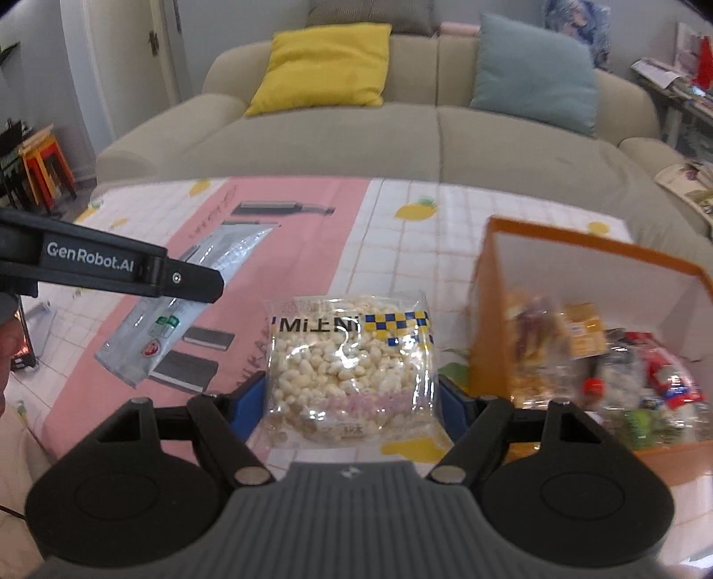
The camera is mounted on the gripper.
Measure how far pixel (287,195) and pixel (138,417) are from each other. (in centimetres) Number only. 51.6
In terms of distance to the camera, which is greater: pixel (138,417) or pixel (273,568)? pixel (138,417)
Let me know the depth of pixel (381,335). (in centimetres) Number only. 13.9
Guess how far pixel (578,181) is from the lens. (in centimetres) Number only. 55.5
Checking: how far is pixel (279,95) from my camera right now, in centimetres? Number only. 89.2
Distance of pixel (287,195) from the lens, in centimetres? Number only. 54.2
